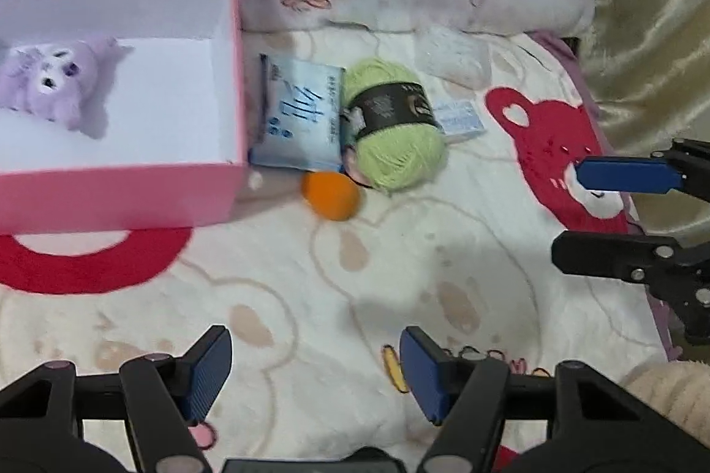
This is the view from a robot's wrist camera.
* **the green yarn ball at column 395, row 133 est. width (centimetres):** 8.5
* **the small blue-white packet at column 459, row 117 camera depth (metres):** 0.455
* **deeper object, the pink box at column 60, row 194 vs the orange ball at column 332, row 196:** orange ball
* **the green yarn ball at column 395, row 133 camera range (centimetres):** 37.3
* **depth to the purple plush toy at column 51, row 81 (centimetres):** 33.1
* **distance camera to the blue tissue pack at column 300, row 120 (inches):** 15.8
